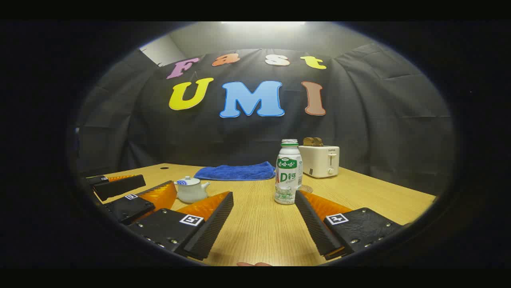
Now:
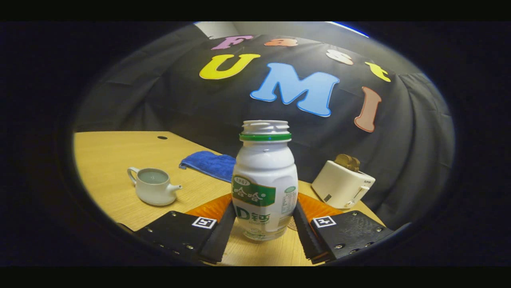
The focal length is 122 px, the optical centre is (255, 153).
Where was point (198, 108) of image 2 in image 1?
[183, 137]
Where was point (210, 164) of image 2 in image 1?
[215, 173]
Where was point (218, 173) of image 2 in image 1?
[224, 177]
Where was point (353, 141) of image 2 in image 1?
[312, 122]
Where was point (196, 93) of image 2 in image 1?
[176, 126]
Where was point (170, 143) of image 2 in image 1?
[174, 169]
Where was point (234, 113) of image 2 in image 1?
[214, 133]
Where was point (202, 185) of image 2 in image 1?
[216, 187]
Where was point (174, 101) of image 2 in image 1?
[159, 137]
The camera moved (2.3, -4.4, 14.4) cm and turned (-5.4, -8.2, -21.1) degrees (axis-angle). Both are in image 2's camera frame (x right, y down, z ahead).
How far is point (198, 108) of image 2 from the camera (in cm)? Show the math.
In image 1: (183, 137)
Lens distortion: too large to triangulate
Depth ~ 53.1 cm
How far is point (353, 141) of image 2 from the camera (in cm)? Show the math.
In image 1: (312, 122)
Lens distortion: too large to triangulate
Depth ~ 41.7 cm
